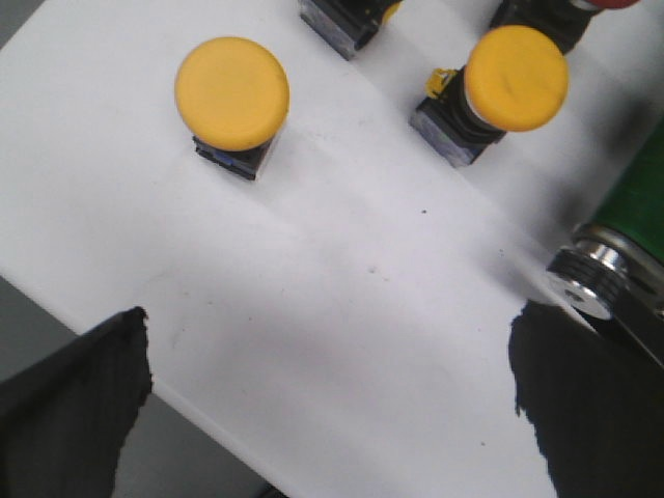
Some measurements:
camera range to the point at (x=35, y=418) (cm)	6.5
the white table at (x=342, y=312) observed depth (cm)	24.6
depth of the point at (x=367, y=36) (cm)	22.9
